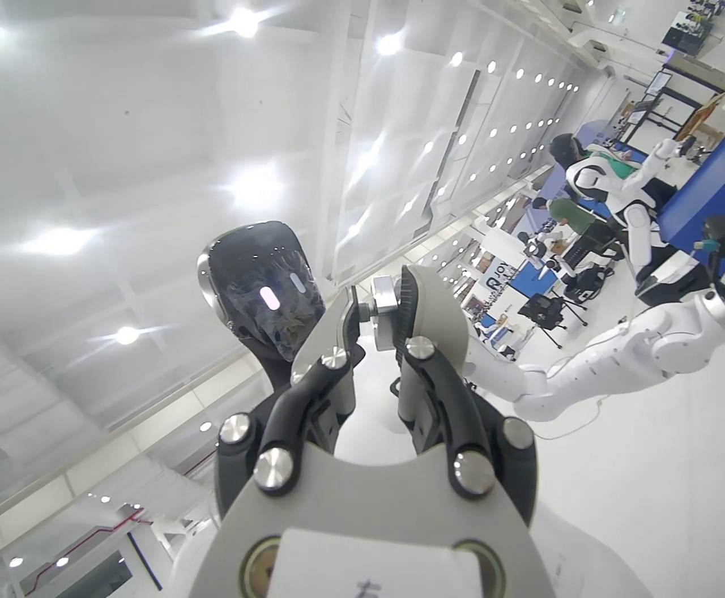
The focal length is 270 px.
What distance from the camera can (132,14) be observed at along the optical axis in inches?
78.08

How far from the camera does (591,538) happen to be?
1.238ft

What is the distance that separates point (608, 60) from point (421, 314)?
10278mm

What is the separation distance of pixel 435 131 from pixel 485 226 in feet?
10.263

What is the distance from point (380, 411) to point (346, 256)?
5.426 m

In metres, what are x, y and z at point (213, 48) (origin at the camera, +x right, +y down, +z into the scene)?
(-1.600, -2.380, 2.503)

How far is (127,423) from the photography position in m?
4.036

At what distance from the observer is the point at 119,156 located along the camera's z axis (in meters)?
2.514

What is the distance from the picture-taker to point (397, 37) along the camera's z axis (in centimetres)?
359.2

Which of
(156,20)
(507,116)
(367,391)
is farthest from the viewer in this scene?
(507,116)

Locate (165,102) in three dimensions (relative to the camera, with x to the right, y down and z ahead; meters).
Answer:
(-2.075, -1.851, 2.511)

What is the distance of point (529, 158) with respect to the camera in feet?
25.985

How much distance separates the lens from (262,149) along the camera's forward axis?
11.153ft

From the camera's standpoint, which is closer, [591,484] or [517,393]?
[517,393]

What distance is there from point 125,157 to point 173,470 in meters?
5.109

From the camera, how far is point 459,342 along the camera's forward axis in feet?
0.330

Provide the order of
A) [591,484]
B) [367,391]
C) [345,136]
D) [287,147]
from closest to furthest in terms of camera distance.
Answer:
[367,391] → [591,484] → [287,147] → [345,136]

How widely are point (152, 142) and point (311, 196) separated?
2130 mm

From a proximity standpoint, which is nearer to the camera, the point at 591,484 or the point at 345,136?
the point at 591,484

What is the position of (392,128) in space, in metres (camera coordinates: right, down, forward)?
(0.334, -2.649, 4.472)

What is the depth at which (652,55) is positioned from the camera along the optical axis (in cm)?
477.4

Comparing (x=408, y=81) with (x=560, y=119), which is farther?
(x=560, y=119)

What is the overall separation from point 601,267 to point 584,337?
1.347m
